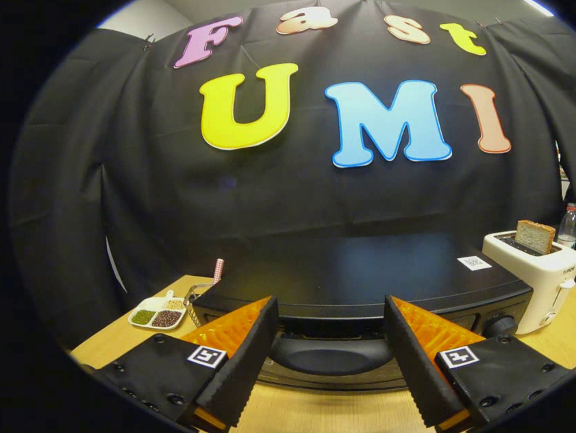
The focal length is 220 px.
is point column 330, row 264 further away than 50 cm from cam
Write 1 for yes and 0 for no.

0

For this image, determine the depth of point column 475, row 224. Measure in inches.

19.6 in from the camera.

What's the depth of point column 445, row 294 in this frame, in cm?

About 13.7 cm.

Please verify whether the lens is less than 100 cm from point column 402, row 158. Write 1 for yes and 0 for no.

1

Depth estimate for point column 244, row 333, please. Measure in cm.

10.0 cm from the camera.

